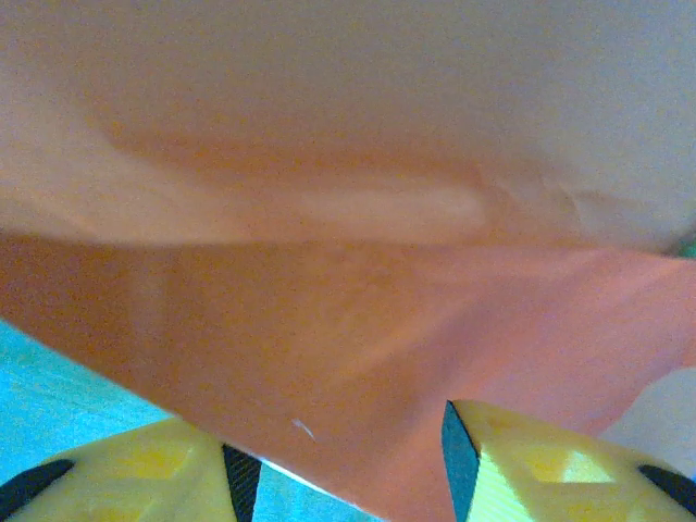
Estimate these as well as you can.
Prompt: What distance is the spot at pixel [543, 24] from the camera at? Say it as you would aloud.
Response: eight centimetres

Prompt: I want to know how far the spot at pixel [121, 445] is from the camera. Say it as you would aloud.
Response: seven centimetres

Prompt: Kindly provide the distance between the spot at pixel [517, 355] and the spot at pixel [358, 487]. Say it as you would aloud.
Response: seven centimetres

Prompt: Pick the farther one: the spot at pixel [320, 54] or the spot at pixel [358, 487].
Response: the spot at pixel [358, 487]

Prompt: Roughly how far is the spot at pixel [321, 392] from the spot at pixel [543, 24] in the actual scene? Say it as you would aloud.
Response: ten centimetres

